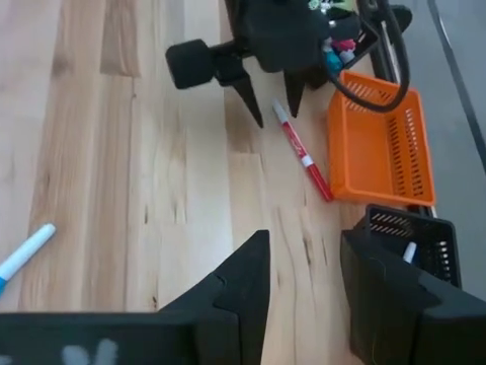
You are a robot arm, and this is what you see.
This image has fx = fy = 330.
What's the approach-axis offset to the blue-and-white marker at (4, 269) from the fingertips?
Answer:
11.6 cm
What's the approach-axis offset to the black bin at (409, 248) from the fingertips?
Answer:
23.7 cm
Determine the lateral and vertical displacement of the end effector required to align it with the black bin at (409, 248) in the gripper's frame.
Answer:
Right: 14.8 cm, then down: 14.9 cm
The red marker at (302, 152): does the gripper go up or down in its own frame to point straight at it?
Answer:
Down
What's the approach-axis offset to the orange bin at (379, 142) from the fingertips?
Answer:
32.9 cm
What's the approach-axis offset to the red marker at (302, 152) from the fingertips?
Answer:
27.5 cm
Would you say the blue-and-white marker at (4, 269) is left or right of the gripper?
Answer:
Left
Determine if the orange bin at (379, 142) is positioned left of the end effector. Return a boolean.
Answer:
False
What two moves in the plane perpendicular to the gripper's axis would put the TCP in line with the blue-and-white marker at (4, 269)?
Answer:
Left: 21.9 cm, then down: 9.4 cm
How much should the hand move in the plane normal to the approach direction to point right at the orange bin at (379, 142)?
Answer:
Right: 12.8 cm, then down: 4.5 cm
